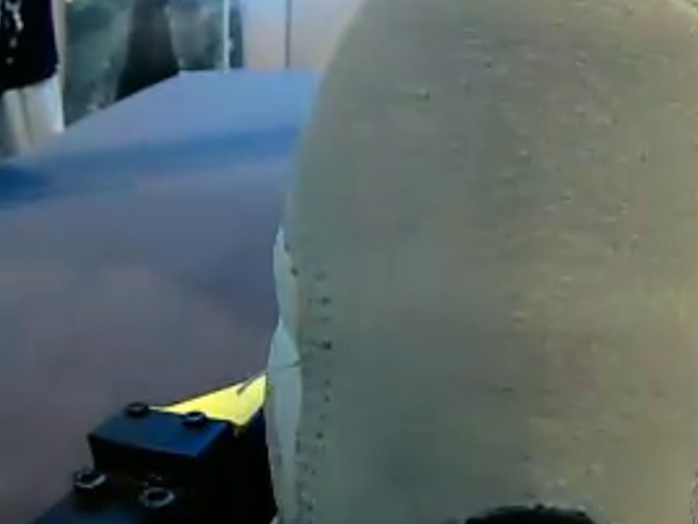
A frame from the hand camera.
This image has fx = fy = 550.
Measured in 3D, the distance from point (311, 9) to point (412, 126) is 2.08 m.
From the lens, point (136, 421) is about 0.09 m away.
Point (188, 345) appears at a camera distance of 0.21 m.
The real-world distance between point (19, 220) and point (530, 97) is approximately 0.35 m.
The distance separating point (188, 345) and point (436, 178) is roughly 0.16 m.
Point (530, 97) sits 0.06 m from the camera.
